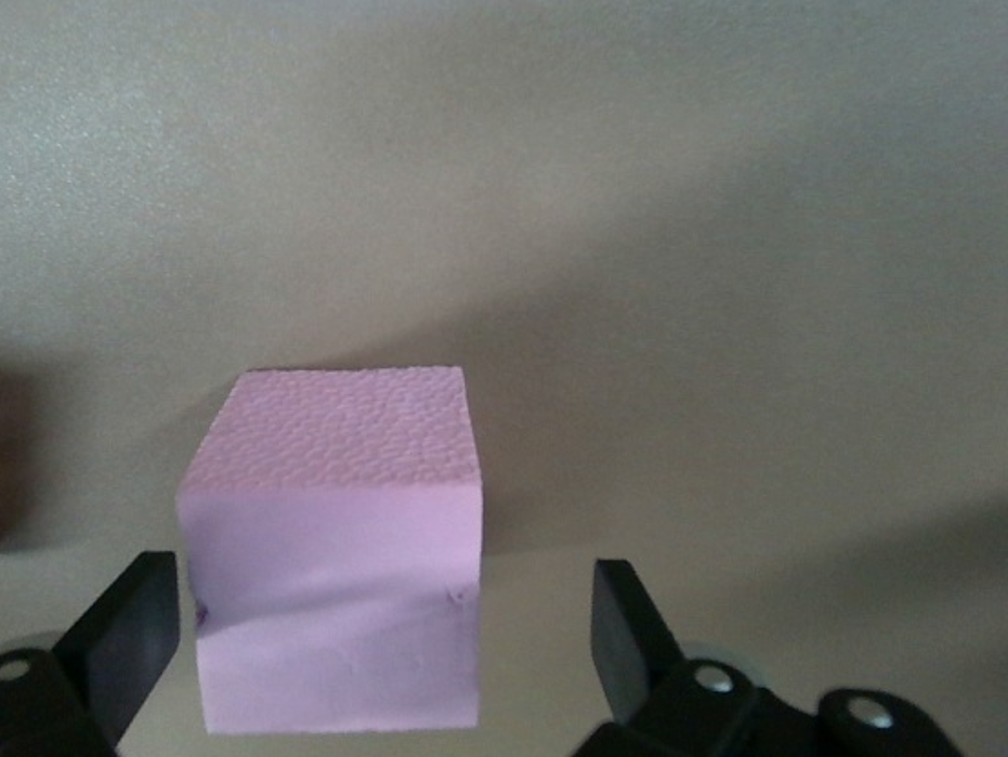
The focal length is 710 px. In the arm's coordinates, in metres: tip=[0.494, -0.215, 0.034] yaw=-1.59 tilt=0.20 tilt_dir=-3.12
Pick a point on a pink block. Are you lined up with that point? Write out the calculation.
Pink block: pixel (332, 553)
Spot straight below the gripper: (386, 594)
Error right in the picture: about -0.008 m
Error up in the picture: about 0.024 m
Picture right, in the arm's axes = (cos(yaw), sin(yaw)) = (cos(-1.59), sin(-1.59)) = (-0.019, -1.000)
Picture up, in the arm's axes = (-sin(yaw), cos(yaw)) = (1.000, -0.019)
Move = error right * picture right + error up * picture up = -0.008 * (-0.019, -1.000) + 0.024 * (1.000, -0.019) = (0.024, 0.008) m
New position = tip + move = (0.494, -0.215) + (0.024, 0.008) = (0.518, -0.207) m
Distance to move = sqrt(0.024^2 + 0.008^2) = 0.025 m
Lined up (within 0.02 m)? 0.025 >= 0.02, so no
